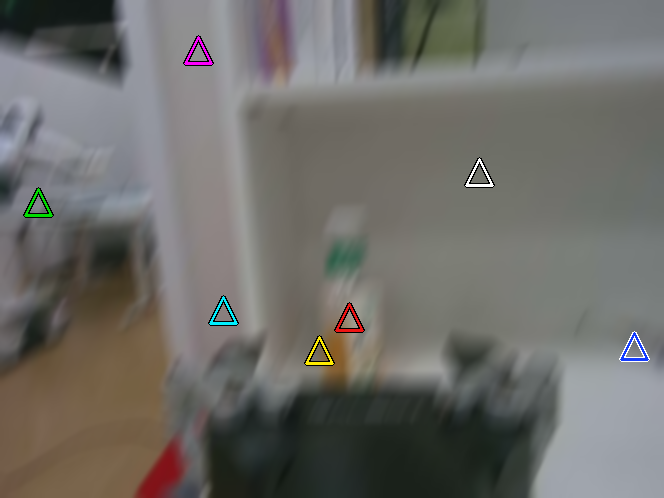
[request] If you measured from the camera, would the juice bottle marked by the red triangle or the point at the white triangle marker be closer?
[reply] The juice bottle marked by the red triangle
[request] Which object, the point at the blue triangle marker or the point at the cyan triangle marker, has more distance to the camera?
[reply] The point at the cyan triangle marker
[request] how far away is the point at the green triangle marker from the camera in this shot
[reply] Approx. 138.9 inches
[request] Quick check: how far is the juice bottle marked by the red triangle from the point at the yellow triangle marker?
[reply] Approx. 6.3 inches
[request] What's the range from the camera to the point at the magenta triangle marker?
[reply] Approx. 24.8 inches
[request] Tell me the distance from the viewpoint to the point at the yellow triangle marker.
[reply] Approx. 22.8 inches
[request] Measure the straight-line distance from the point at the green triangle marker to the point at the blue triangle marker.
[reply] Approx. 167.1 inches
